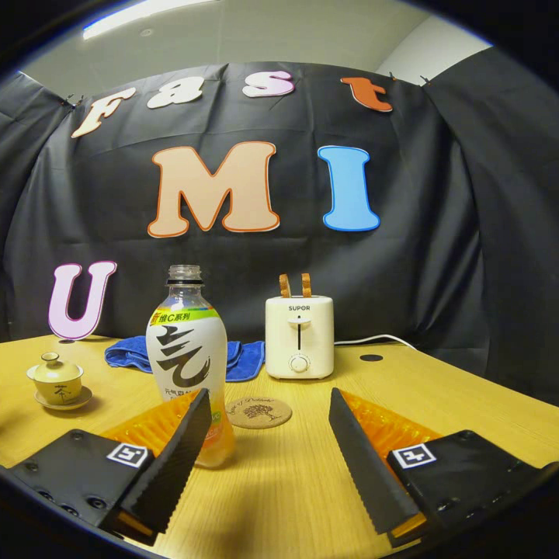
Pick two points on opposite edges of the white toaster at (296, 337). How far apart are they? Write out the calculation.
True span ≈ 13.3 cm
Edge pixels: (265, 337), (333, 337)
Span in pixels = 333 − 265 = 68 px
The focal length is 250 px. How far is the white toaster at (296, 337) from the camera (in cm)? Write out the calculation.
Depth = focal length × true span ÷ span in pixels = 250 × 13.3 ÷ 68 = 48.9 cm
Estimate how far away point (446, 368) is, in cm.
43.2
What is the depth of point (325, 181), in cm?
77.1
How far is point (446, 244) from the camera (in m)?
0.73
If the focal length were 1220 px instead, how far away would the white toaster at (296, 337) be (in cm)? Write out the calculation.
Depth = focal length × true span ÷ span in pixels = 1220 × 13.3 ÷ 68 = 238.6 cm
